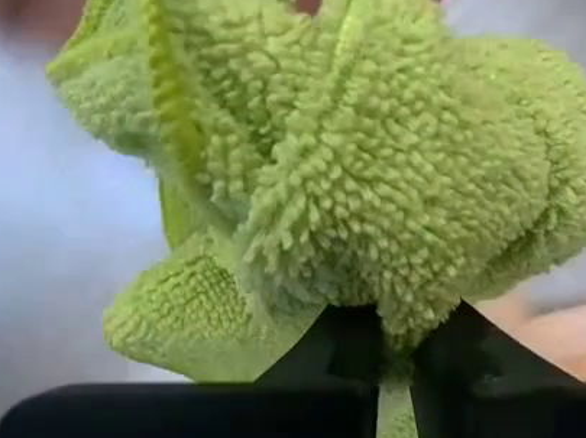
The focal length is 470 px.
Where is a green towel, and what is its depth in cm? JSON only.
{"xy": [379, 153], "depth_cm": 7.6}
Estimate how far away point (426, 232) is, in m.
0.076
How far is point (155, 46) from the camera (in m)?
0.076
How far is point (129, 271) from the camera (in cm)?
22.2
